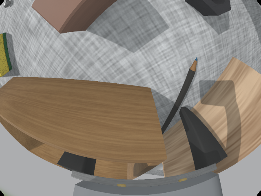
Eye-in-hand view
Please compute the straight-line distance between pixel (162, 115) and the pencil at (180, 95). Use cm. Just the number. 4.0
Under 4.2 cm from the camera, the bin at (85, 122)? No
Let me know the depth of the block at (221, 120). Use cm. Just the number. 7.2
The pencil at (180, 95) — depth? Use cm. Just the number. 9.9
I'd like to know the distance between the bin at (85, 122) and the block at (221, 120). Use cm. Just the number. 12.6
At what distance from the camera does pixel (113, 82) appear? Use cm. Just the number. 9.7
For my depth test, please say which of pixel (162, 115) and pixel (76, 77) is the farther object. pixel (162, 115)
